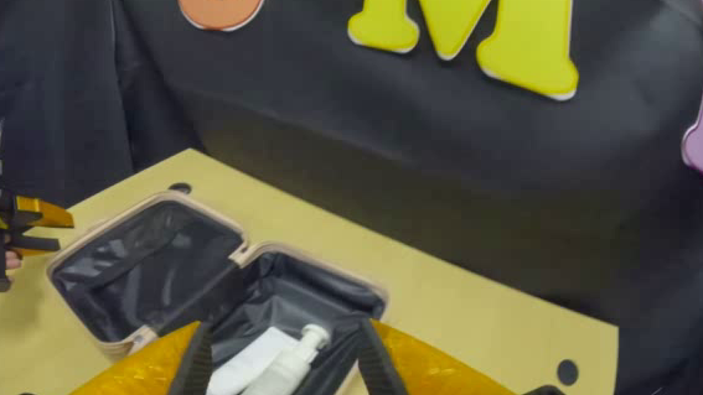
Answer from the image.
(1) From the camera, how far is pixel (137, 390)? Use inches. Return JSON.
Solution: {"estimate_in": 3.3}
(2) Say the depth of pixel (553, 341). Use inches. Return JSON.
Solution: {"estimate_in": 21.0}
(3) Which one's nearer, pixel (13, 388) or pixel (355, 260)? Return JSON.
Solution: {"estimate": "pixel (13, 388)"}
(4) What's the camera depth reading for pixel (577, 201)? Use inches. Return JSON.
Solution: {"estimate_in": 22.2}
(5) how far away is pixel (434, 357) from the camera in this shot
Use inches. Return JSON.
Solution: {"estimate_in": 4.5}
